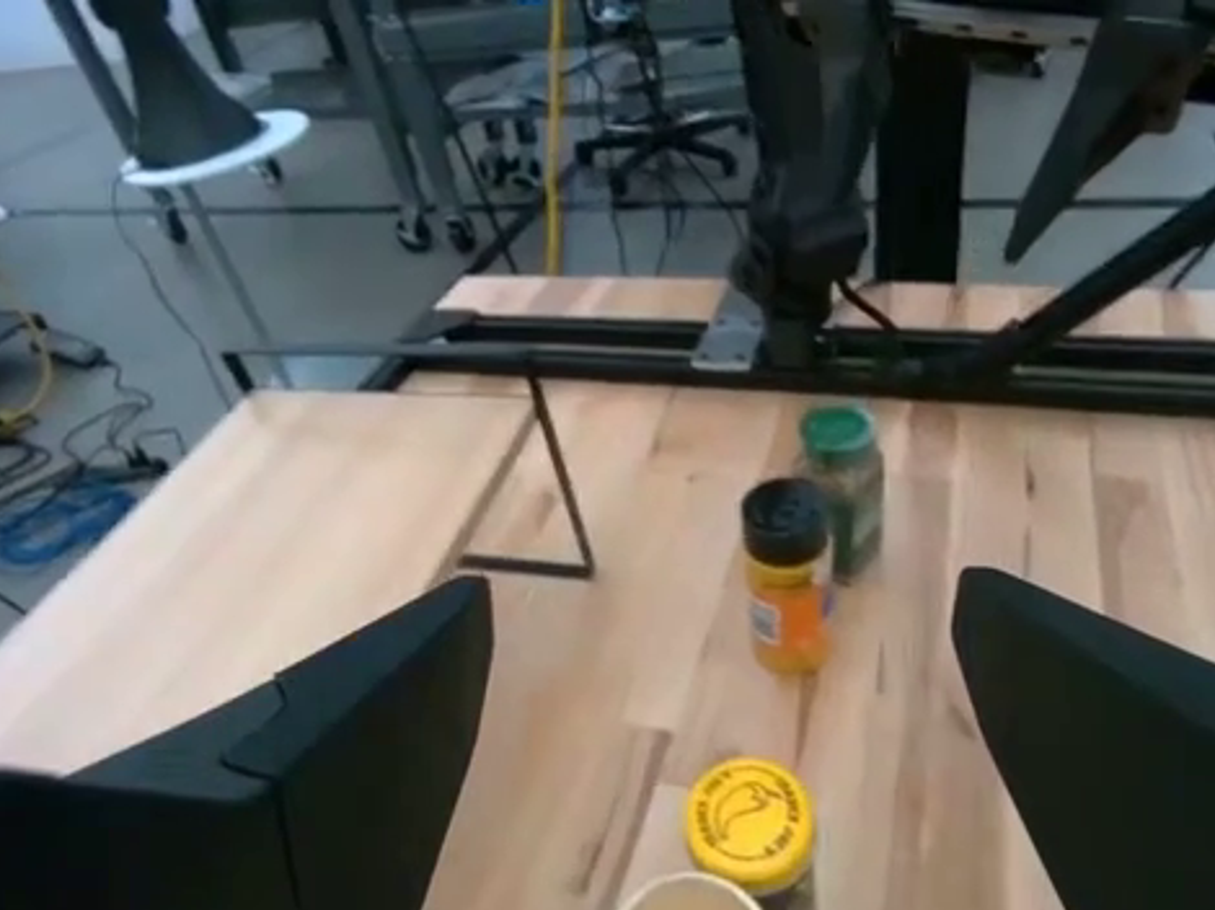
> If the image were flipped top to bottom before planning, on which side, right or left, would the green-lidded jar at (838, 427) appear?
right
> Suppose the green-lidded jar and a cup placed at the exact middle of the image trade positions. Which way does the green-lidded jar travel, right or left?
left
